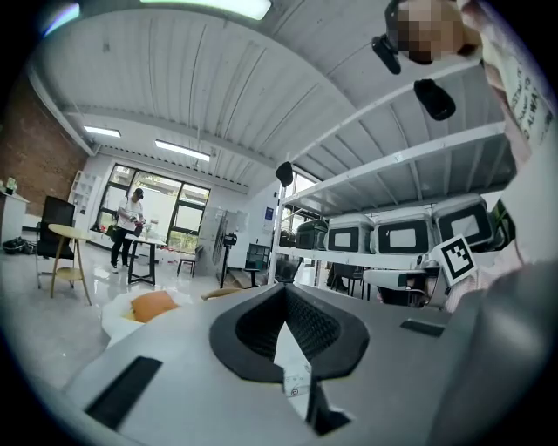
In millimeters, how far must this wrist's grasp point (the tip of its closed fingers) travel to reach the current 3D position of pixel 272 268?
1001

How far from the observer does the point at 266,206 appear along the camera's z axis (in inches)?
187.57

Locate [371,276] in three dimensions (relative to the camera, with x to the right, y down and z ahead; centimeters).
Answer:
(15.3, 9.4, 18.8)

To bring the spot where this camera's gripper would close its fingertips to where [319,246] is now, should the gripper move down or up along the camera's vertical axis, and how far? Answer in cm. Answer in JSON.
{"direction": "down", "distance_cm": 13.6}

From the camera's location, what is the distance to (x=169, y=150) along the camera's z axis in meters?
2.533

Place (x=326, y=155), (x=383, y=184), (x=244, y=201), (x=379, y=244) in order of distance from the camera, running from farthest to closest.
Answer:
(x=244, y=201)
(x=326, y=155)
(x=383, y=184)
(x=379, y=244)

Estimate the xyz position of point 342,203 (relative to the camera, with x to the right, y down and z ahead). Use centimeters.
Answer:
(50.9, -14.9, 103.9)

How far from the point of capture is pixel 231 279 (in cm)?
285.8

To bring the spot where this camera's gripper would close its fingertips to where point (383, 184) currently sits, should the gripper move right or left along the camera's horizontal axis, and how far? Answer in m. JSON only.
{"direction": "right", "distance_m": 0.581}

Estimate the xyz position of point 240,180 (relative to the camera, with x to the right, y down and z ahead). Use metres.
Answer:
(-1.325, -1.306, 4.031)

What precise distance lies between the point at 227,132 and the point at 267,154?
3.101ft

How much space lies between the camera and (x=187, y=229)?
354.5cm

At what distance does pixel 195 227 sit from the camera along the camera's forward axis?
12.065ft

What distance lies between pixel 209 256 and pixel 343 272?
9.987 ft

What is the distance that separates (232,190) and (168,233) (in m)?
2.420

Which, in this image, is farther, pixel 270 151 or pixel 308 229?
pixel 270 151

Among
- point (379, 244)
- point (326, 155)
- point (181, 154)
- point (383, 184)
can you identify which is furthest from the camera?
point (181, 154)

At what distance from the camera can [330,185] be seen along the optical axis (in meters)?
0.736

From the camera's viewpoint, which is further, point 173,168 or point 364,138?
point 173,168

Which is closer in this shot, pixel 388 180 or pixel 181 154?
pixel 388 180

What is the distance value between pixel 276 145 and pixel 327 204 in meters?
1.913

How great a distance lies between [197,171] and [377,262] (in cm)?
462.2

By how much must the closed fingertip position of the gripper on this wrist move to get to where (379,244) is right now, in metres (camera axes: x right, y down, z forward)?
(0.475, 0.061, 0.444)

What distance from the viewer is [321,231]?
0.961 meters

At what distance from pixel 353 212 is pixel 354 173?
0.694 metres

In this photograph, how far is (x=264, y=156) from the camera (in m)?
2.730

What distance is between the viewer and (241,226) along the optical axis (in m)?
3.866
